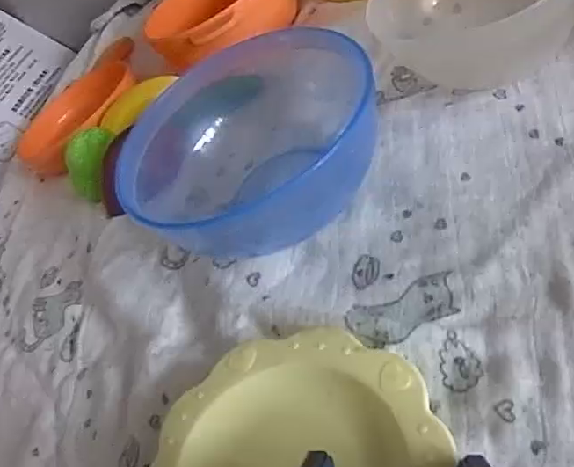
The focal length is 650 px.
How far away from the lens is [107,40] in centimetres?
49.9

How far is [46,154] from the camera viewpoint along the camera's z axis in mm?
382

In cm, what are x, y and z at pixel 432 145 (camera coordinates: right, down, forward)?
(5.5, -3.4, 24.5)

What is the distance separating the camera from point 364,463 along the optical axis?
15.4 centimetres

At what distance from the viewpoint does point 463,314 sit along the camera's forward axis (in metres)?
0.194

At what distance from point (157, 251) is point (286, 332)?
98 mm

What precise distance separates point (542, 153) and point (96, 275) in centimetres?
20.7

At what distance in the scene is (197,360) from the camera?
23.5 cm

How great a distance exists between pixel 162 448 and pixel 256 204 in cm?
7.9

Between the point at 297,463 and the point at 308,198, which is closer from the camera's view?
the point at 297,463

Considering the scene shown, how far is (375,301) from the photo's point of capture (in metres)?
0.214

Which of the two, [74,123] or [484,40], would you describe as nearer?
[484,40]

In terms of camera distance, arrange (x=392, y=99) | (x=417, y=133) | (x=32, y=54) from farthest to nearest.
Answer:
1. (x=32, y=54)
2. (x=392, y=99)
3. (x=417, y=133)

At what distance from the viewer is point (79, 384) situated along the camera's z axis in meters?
0.267

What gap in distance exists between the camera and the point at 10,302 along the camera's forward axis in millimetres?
343

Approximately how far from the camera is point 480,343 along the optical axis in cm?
18.4

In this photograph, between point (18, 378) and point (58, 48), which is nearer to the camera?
point (18, 378)

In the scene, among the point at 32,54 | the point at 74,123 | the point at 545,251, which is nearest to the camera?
the point at 545,251

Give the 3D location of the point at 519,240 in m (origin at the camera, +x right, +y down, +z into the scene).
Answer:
(0.074, 0.001, 0.201)

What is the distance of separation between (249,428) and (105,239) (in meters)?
0.170

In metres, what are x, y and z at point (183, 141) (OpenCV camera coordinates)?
(-0.044, -0.039, 0.269)

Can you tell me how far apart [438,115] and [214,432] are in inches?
5.92

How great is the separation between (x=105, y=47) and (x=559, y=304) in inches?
16.49
